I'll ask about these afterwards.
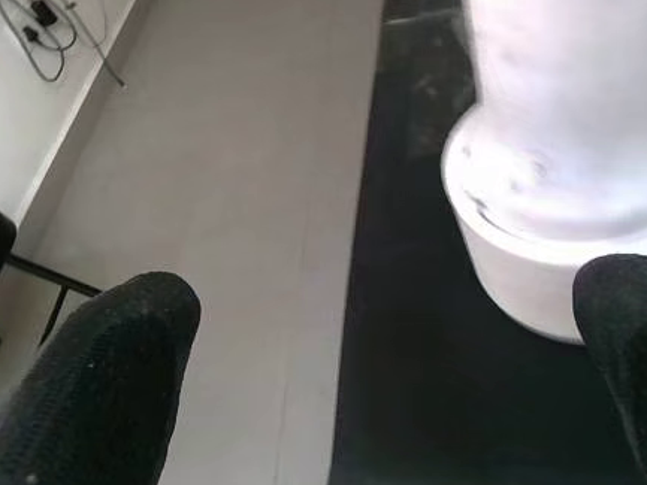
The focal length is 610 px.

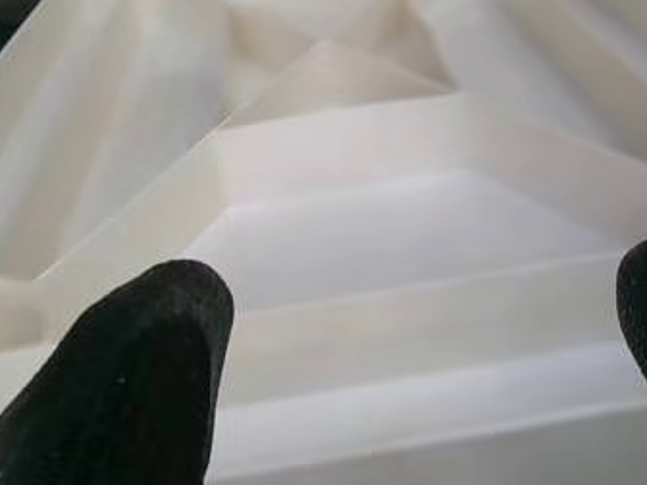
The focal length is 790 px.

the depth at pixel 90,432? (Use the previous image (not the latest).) Pixel 90,432 lies at roughly 2.7 inches from the camera.
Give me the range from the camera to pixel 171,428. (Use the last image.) Pixel 171,428 has a depth from the camera of 3.2 inches.
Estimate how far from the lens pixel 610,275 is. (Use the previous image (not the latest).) The distance from the camera to pixel 610,275 is 3.7 inches.
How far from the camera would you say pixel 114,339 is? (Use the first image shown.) The depth at pixel 114,339 is 3.2 inches.
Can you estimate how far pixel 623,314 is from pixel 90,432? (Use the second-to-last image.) Going straight from pixel 90,432 to pixel 623,314 covers 2.9 inches.
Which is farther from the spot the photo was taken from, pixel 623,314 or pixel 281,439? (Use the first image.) Depth comparison of pixel 623,314 and pixel 281,439: the farther is pixel 281,439.
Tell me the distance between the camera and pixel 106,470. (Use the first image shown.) The estimated depth of pixel 106,470 from the camera is 2.8 inches.
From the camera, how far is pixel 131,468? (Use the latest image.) Pixel 131,468 has a depth from the camera of 2.8 inches.
